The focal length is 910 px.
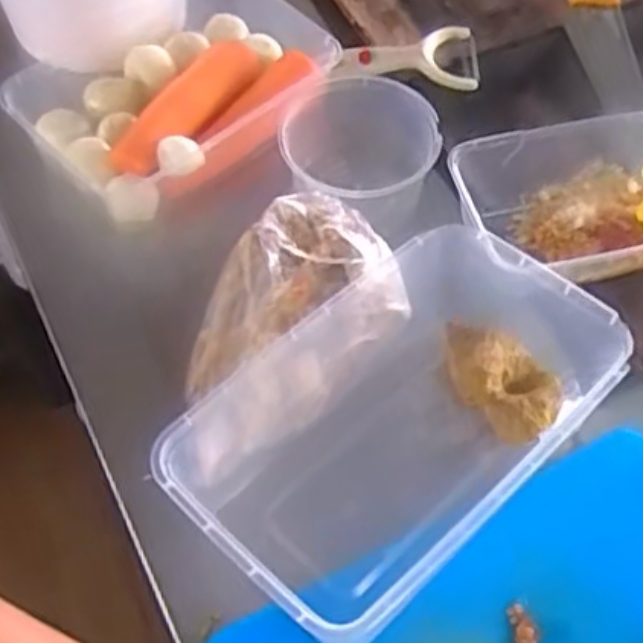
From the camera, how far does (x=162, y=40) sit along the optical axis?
754 millimetres

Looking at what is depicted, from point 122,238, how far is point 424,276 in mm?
258

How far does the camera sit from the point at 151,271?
0.739 meters

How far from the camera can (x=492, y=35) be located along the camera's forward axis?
0.776 metres

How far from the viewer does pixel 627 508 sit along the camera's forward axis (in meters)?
0.538

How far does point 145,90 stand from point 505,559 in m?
0.442

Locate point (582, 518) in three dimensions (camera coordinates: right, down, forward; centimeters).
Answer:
(15.6, 11.7, 53.7)

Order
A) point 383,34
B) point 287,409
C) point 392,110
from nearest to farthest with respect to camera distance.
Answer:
point 287,409
point 392,110
point 383,34

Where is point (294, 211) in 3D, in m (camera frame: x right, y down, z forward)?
(-0.018, -0.075, 0.623)

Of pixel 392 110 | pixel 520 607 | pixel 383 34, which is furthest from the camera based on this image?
pixel 383 34

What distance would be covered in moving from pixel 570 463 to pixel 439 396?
93 millimetres

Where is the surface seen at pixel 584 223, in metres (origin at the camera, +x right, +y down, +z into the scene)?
(0.191, -0.071, 0.652)

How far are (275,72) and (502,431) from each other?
1.084ft

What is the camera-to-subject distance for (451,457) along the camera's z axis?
567 mm

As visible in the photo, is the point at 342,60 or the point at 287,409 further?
the point at 342,60

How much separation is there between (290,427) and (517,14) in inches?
17.26

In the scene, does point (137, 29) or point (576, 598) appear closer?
point (576, 598)

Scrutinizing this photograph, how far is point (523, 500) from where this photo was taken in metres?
0.542

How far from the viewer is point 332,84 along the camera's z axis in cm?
68.0

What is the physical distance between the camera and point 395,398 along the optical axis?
1.958ft

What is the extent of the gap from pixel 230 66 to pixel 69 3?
0.420ft

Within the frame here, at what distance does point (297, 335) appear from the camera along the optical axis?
1.821 ft

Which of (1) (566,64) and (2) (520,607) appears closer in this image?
(2) (520,607)
